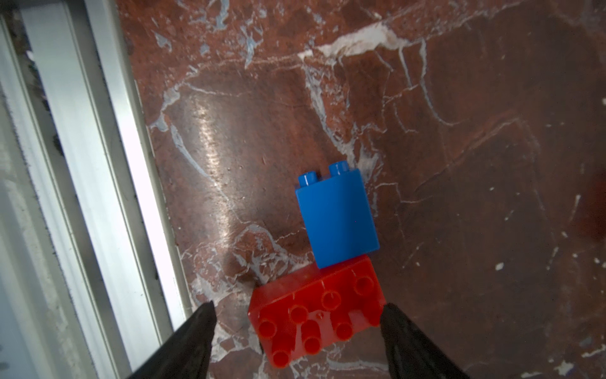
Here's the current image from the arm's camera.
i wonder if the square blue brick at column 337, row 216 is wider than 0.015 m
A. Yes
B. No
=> A. Yes
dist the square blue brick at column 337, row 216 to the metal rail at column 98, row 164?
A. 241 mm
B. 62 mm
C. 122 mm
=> C. 122 mm
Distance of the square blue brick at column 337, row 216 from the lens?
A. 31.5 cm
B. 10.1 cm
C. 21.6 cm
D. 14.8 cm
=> B. 10.1 cm
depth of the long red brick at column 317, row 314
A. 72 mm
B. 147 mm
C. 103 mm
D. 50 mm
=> C. 103 mm
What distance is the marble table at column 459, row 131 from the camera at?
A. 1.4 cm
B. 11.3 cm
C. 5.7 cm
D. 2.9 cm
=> B. 11.3 cm
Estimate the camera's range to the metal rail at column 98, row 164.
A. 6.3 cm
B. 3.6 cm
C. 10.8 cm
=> C. 10.8 cm
